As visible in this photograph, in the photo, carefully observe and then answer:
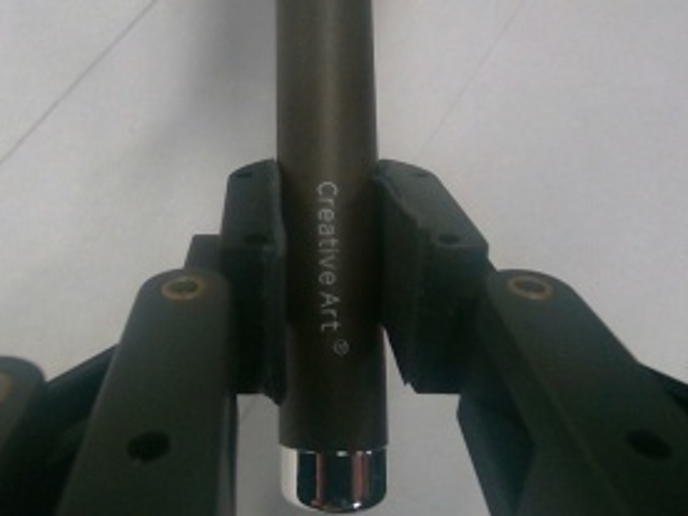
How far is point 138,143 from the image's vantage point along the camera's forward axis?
0.147 metres

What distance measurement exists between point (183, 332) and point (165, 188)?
8.8cm

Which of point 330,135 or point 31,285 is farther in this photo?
point 31,285

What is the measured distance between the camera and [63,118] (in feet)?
0.470

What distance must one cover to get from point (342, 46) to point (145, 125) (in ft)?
0.247

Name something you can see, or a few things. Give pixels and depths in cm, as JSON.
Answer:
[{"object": "brown handle", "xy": [327, 83], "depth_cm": 9.7}]

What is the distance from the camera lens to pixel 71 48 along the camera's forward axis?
0.484 ft

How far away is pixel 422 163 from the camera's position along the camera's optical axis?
0.552 ft

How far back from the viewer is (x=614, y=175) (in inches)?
7.32

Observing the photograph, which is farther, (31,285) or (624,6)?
(624,6)

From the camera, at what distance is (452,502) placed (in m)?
0.150

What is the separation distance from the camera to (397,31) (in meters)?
0.176

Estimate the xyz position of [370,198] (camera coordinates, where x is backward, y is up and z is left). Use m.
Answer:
(-0.102, 0.011, -0.005)

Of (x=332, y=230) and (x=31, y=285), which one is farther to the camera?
(x=31, y=285)

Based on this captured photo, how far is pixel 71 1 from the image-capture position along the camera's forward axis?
0.150 meters

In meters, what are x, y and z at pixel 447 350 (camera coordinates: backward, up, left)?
(-0.088, -0.015, -0.016)

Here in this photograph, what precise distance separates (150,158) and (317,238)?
7.3 cm

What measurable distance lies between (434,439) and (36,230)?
0.122 metres
